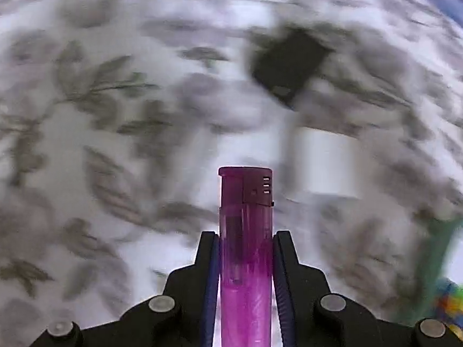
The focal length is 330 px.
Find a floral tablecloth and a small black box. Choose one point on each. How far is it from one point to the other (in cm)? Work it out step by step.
Floral tablecloth: pixel (28, 56), depth ≈ 20.2 cm
Small black box: pixel (289, 67), depth ≈ 21.3 cm
Difference across the image ≈ 19.2 cm
Depth difference = 21.3 - 20.2 = 1.1 cm
Distance = √(difference across the image² + depth difference²) = √(19.2² + 1.1²) = 19.2 cm
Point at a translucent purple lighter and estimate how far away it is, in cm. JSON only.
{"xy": [246, 261], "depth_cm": 11.6}
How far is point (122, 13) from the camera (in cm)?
22.7
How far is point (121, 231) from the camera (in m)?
0.184
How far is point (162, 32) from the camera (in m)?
0.233
